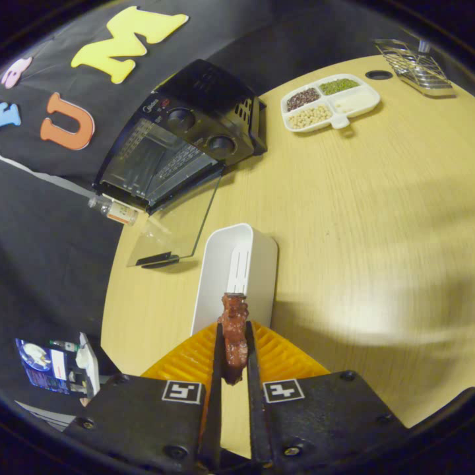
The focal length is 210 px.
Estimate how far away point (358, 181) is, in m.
0.19
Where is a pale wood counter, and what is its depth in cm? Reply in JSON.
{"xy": [401, 218], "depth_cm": 14.3}
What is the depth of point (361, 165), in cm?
19.2
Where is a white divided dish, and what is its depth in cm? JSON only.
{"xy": [332, 101], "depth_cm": 22.8}
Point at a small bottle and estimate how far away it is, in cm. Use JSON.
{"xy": [115, 210], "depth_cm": 65.1}
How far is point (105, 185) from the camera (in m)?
0.41
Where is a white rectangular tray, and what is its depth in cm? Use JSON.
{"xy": [256, 257], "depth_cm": 19.6}
